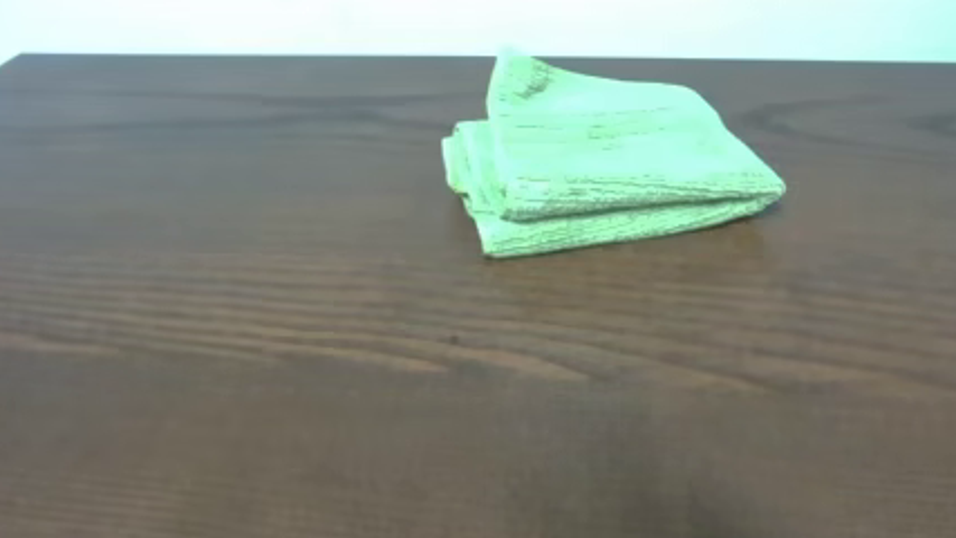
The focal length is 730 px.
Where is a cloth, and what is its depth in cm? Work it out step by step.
Pixel: (605, 160)
Endpoints: (447, 164), (721, 124)
Size in pixels = √((721 − 447)² + (164 − 124)²) = 277 px
Actual size ≈ 15.3 cm
Distance = focal length × actual size ÷ size in pixels = 730 × 15.3 ÷ 277 = 40.3 cm
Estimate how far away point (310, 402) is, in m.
0.31
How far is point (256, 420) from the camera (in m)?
0.30
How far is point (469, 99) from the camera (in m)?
0.51
